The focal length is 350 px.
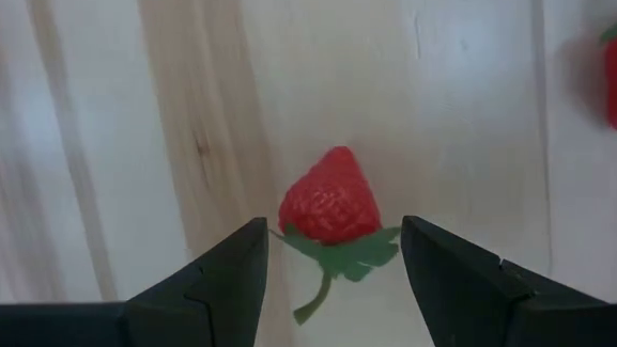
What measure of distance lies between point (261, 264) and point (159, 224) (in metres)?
0.064

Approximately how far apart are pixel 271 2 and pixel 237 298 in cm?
9.6

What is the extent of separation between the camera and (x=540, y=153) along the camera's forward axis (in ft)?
0.387

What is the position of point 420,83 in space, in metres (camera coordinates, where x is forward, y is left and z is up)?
(0.118, -0.038, 0.030)

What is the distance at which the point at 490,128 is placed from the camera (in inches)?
4.65

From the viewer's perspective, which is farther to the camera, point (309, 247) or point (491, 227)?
point (491, 227)

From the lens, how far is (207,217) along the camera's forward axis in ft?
0.440

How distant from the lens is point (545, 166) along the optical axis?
119 mm

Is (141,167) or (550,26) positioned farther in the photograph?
(141,167)

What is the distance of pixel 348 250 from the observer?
103 mm

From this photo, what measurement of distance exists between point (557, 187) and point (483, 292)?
0.077 metres

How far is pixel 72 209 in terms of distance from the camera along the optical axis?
139 millimetres

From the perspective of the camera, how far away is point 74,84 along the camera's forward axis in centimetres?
12.9

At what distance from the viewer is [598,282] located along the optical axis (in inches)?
4.89

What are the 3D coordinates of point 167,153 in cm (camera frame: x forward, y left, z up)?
(13.1, 5.4, 0.8)

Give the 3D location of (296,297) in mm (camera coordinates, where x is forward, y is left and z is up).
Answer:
(137, 5, -49)

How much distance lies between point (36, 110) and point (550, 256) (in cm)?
20.0

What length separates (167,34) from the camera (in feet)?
0.402

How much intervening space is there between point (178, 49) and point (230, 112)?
0.096 ft

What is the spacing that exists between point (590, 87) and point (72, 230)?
0.650 feet

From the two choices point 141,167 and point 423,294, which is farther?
point 141,167
